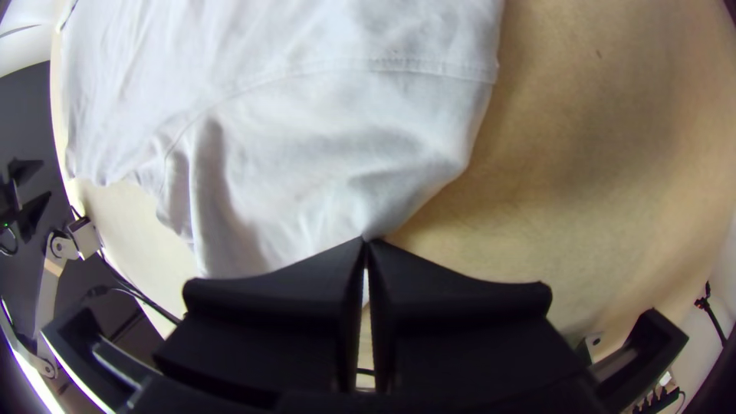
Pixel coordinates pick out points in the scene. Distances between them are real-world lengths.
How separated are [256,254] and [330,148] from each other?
0.279 ft

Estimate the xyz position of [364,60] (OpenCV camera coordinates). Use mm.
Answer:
(-1, -41, 88)

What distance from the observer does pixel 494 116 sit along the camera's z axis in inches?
3.64

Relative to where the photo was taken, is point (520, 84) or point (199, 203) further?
point (199, 203)

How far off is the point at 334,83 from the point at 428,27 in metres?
0.040

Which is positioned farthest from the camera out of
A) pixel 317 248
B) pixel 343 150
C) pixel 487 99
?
pixel 317 248

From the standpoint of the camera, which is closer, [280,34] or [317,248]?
[280,34]

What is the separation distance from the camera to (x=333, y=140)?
0.105 m

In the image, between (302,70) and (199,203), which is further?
(199,203)

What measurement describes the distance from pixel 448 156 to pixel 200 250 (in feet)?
0.488

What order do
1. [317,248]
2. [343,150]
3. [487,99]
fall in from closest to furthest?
[487,99] → [343,150] → [317,248]

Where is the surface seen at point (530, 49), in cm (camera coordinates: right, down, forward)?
(6.3, -4.9, 7.9)

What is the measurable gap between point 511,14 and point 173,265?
0.310m

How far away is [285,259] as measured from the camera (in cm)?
13.7

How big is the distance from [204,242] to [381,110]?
0.129m

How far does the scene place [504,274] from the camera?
0.114 m

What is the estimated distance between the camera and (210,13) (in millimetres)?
102

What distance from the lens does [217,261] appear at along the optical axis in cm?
13.9

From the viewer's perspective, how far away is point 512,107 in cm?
8.9

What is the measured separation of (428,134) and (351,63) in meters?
0.038

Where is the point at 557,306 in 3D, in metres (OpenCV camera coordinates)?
(0.116, 0.080, 0.114)

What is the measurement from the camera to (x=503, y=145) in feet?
0.312

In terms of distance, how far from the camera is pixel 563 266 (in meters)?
0.105
